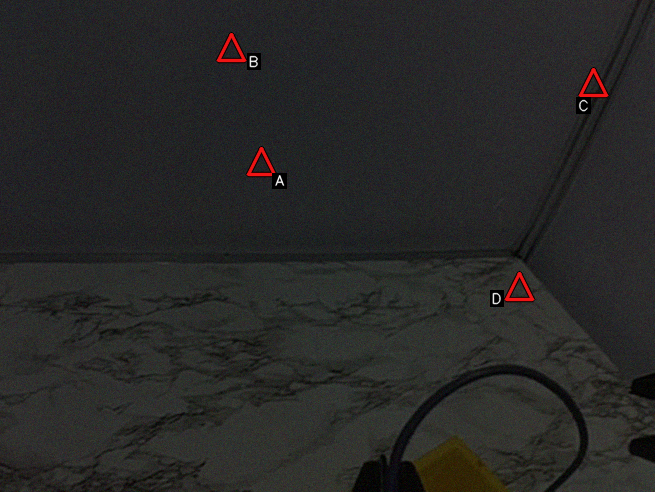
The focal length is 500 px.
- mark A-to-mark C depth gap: 3.8 inches.
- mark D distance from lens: 30.1 inches.
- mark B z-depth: 19.8 inches.
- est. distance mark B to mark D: 22.3 inches.
